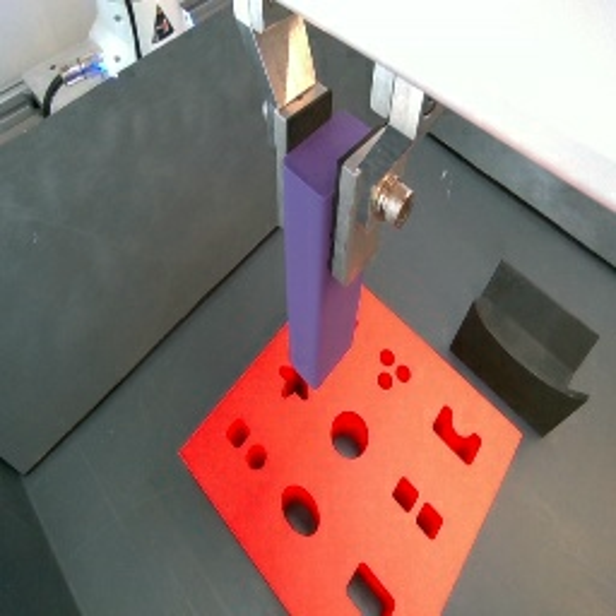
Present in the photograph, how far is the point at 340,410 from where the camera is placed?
363 millimetres

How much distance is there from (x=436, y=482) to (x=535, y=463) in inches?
5.36

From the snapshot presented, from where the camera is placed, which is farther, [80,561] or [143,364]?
[143,364]

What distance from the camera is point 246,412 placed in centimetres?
36.1

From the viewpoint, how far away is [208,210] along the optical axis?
18.28 inches

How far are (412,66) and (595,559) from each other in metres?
0.434

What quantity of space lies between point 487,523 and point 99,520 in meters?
0.380

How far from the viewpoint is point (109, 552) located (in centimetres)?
35.5

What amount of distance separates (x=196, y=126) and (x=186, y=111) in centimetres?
1.6

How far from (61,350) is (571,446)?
0.543m

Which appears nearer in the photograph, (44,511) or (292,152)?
(292,152)

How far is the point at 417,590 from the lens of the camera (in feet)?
0.983

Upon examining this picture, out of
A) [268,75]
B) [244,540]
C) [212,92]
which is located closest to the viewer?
[268,75]

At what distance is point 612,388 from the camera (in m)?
0.426

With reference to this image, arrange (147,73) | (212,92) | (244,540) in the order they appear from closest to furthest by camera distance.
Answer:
(244,540), (147,73), (212,92)

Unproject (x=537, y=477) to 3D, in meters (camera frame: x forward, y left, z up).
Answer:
(0.385, -0.244, -0.129)

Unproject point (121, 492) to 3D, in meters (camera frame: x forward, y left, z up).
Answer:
(0.377, 0.181, -0.137)

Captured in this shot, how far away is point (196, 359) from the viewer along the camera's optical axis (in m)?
0.440

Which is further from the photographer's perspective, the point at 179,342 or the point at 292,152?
the point at 179,342

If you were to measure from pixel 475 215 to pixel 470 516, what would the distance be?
0.337m

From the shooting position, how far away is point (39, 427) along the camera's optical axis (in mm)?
380

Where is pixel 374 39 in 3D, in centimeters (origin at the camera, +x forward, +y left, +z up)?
(7.8, -1.5, 4.3)

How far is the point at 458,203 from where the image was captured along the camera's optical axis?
0.550m
